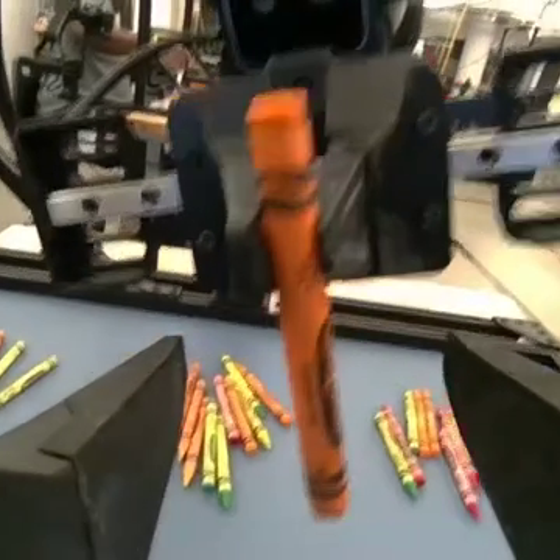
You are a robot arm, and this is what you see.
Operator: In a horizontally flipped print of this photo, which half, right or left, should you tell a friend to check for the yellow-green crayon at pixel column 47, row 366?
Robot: right
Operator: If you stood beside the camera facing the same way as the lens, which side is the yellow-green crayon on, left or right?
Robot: left
